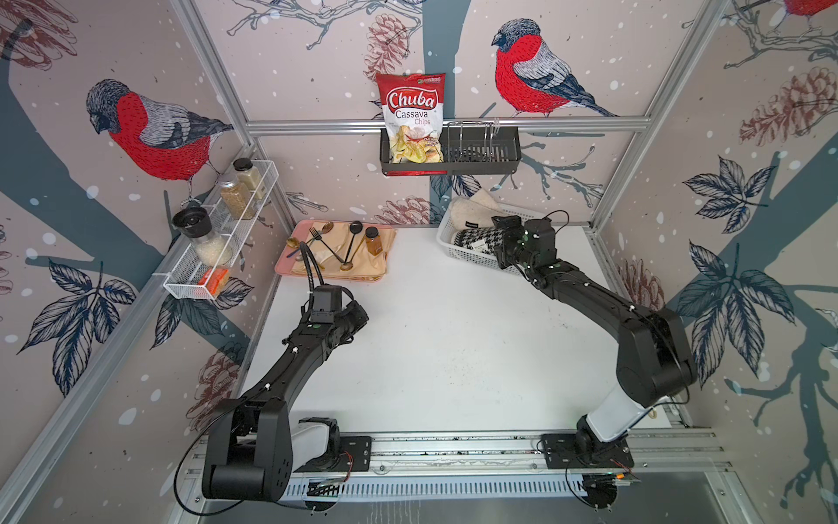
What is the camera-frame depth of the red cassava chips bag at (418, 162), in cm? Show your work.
Edges: (391, 163), (444, 162)
Actual span ≈ 14.9 cm
Span in the image = sqrt((444 - 391)^2 + (163 - 162)^2) = 53 px
Focal length ≈ 320 px
Depth = focal length * actual span / span in the image = 320 * 14.9 / 53 = 90.0 cm
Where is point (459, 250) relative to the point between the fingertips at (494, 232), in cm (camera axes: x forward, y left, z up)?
14.9, 8.6, -5.2
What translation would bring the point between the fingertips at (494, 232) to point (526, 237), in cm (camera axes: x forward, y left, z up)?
-19.6, -3.0, -2.3
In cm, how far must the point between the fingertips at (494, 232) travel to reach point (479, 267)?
20.6
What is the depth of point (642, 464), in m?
0.733
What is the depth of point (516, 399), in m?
0.831
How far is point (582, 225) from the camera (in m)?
1.257
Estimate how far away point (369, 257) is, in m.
1.125
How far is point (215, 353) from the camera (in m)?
0.837
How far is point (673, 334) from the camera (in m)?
0.478
